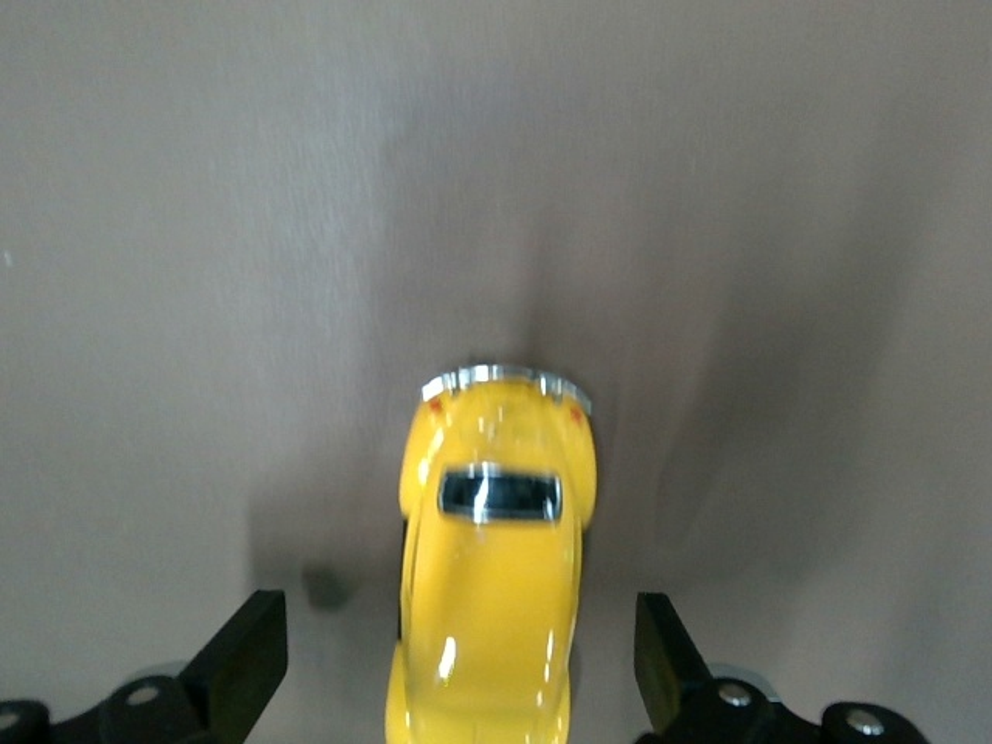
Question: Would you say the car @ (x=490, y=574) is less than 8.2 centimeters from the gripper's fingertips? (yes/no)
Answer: yes

